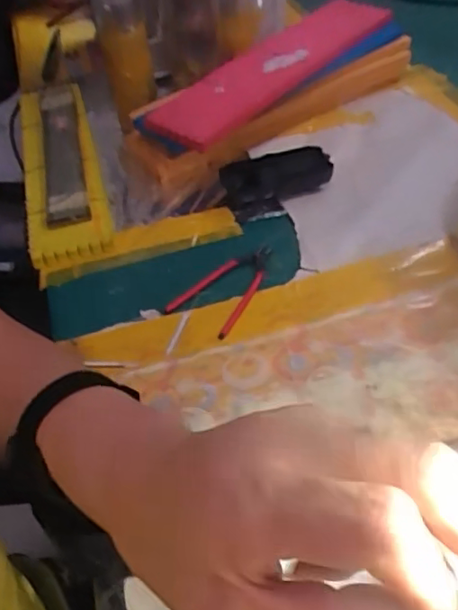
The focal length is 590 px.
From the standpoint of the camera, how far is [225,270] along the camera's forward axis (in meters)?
0.560

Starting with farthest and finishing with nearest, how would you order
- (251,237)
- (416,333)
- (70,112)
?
(70,112), (251,237), (416,333)

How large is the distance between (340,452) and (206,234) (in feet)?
1.487

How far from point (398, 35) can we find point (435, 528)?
2.911 feet

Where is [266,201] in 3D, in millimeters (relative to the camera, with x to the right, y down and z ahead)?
(40, -109, 632)

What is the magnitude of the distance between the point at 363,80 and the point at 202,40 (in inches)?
9.14

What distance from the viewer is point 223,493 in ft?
0.575

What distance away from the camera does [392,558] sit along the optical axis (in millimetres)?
155

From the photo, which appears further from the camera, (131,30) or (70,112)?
(70,112)

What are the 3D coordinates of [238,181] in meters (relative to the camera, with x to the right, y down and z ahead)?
(0.010, -0.135, 0.647)

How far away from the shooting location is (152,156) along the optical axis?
0.687 m

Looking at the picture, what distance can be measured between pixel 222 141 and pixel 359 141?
174mm

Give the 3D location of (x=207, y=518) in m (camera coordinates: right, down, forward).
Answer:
(-0.007, 0.067, 0.182)

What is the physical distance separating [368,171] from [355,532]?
0.592 m

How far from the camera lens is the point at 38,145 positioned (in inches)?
28.68

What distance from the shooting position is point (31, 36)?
3.334 ft

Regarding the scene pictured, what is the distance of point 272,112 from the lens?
740 mm

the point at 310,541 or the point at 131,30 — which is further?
the point at 131,30

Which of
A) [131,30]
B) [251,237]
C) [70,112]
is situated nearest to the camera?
[251,237]

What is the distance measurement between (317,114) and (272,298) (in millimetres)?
382

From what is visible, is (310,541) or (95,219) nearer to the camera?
(310,541)

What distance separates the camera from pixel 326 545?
16.1 centimetres

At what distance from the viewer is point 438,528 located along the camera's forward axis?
0.551ft
